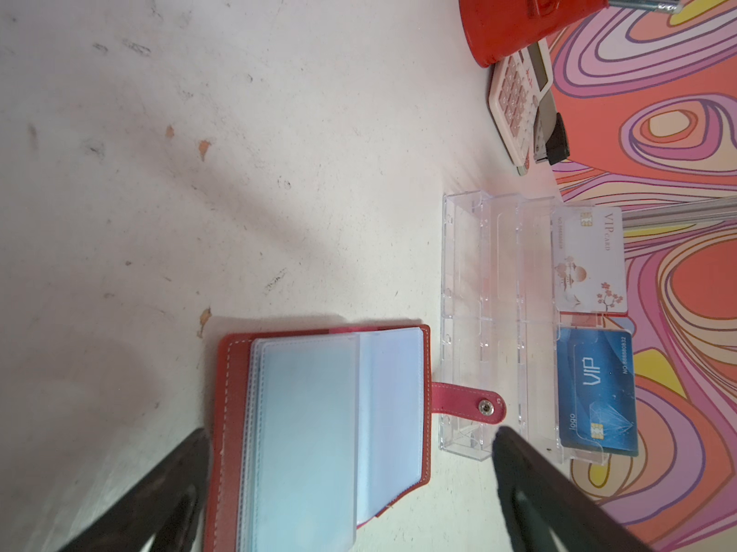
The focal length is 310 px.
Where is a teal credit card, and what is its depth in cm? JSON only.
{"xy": [594, 353], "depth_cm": 26.7}
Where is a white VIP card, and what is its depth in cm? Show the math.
Location: (587, 228)
Edges: (586, 206), (591, 312)
Apparent size = sqrt((591 - 586)^2 + (312 - 206)^2) = 106 px
Real size: about 8.7 cm
Distance = focal length * real size / apparent size = 310 * 8.7 / 106 = 25.4 cm
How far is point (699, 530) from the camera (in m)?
0.535
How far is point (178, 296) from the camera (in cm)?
11.5
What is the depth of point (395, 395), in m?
0.203
